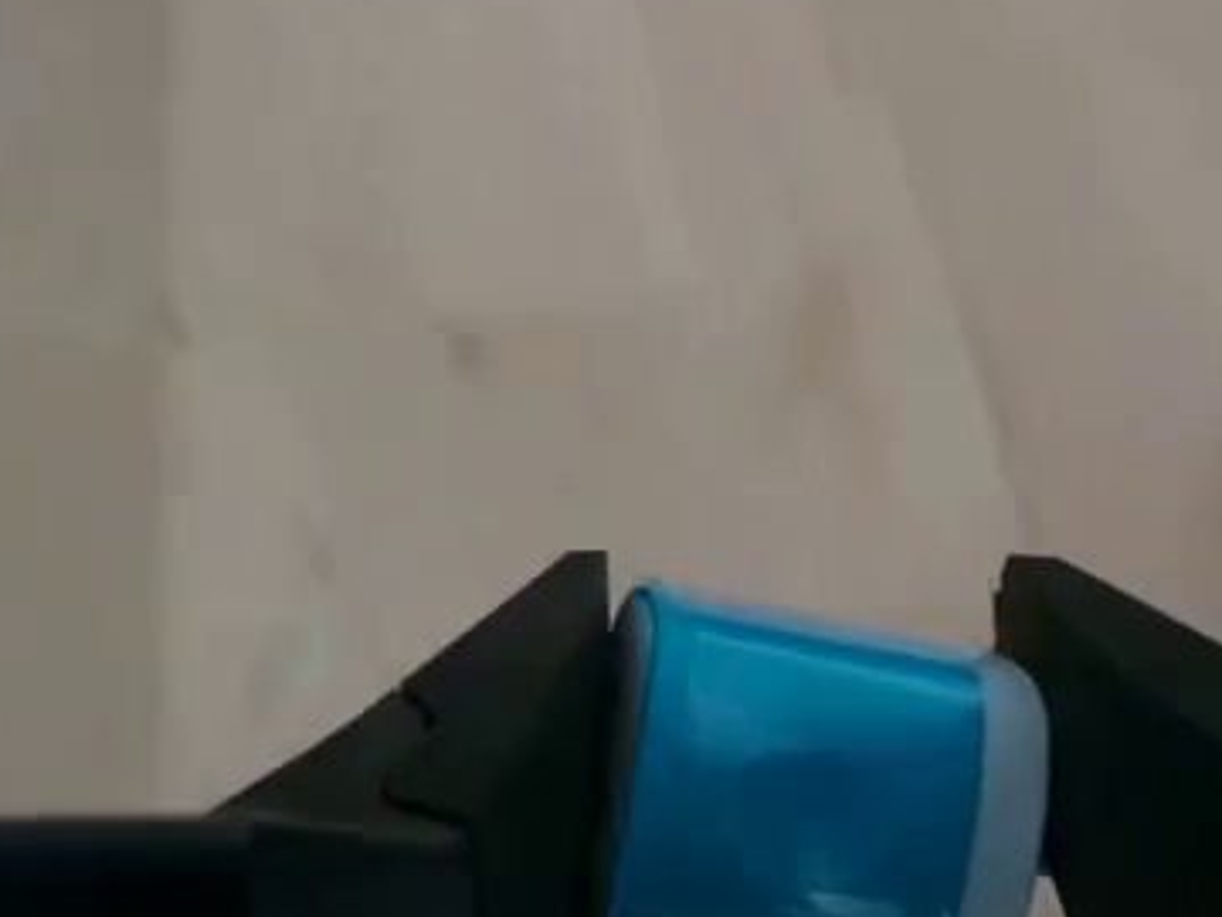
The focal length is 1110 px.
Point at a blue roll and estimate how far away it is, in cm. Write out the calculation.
Position in the image: (829, 752)
Edges: (616, 760), (1041, 831)
Apparent span = √((1041 − 616)² + (831 − 760)²) = 431 px
Real span ≈ 3.1 cm
Depth = focal length × real span ÷ apparent span = 1110 × 3.1 ÷ 431 = 8.0 cm
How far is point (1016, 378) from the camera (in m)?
0.18
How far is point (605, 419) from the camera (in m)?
0.18
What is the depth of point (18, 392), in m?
0.17
